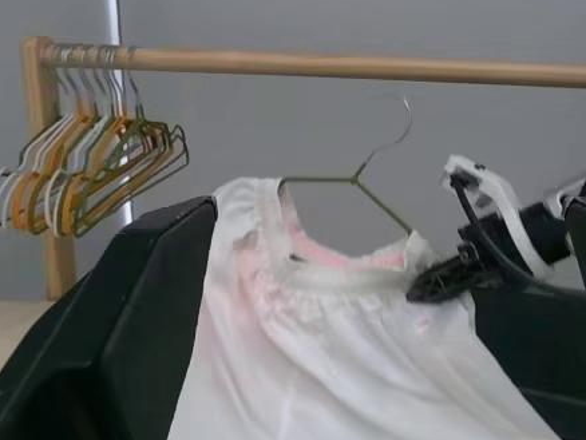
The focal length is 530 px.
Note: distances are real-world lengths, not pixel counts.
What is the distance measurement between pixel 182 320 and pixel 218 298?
0.44m

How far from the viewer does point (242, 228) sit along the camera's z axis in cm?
54.9

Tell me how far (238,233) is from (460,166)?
0.760 feet

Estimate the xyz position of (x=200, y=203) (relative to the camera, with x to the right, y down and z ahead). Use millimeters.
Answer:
(-17, -3, 100)

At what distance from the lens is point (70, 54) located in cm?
61.2

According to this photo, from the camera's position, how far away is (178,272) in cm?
8.4

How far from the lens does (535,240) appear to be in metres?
0.39

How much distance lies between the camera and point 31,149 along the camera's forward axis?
60.2 cm

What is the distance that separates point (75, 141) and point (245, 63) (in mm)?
210

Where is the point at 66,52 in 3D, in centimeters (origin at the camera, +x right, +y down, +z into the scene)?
(-26.0, -19.3, 61.4)

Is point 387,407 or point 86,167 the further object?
point 86,167

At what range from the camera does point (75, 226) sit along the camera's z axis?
0.55 metres

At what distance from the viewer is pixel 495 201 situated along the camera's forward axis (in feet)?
1.35

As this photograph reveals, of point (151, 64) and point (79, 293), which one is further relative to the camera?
point (151, 64)

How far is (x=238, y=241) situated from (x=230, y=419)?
0.17 meters

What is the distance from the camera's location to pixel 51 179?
1.842 ft

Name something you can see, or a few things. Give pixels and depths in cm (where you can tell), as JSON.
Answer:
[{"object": "wooden rail", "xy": [353, 67], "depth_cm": 60.0}, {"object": "wire hanger", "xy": [359, 182]}, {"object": "shorts", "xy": [353, 401], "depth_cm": 45.8}]

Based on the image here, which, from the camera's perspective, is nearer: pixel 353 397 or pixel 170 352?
pixel 170 352
